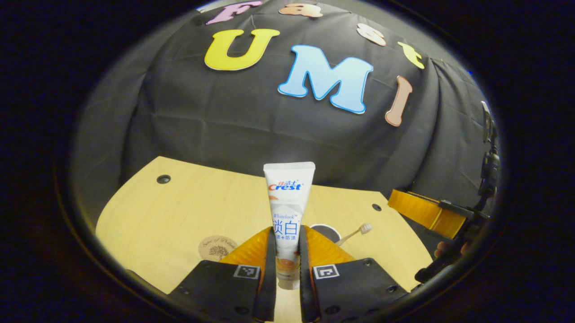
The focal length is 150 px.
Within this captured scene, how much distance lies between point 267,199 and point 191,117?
57.3 centimetres

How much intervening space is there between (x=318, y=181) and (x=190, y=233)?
2.166ft

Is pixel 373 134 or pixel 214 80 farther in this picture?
pixel 373 134

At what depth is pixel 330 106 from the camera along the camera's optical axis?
61.8 cm

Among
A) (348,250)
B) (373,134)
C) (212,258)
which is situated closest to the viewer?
(212,258)

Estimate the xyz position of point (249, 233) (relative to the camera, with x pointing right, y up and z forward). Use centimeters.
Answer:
(-10.1, -20.4, 33.6)

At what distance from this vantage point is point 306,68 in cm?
52.1

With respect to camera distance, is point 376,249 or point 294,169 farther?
point 376,249

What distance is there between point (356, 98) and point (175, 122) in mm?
920

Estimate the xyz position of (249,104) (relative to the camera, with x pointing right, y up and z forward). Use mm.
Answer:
(-170, 313, 580)

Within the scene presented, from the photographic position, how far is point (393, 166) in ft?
2.480

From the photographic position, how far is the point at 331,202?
56.2 centimetres

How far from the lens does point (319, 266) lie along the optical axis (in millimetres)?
62

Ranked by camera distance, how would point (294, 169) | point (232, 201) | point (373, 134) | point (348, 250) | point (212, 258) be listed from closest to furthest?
point (294, 169) → point (212, 258) → point (348, 250) → point (232, 201) → point (373, 134)

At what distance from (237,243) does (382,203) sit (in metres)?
0.729

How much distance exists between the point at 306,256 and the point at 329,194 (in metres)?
0.574

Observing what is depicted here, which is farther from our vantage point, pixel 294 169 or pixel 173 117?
pixel 173 117

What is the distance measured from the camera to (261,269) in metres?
0.064

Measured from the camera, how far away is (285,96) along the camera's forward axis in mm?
584

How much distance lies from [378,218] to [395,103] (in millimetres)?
691

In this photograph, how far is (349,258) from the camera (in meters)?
0.072

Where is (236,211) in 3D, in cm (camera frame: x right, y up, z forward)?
(-15.5, -15.7, 39.6)

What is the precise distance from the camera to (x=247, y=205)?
0.436m
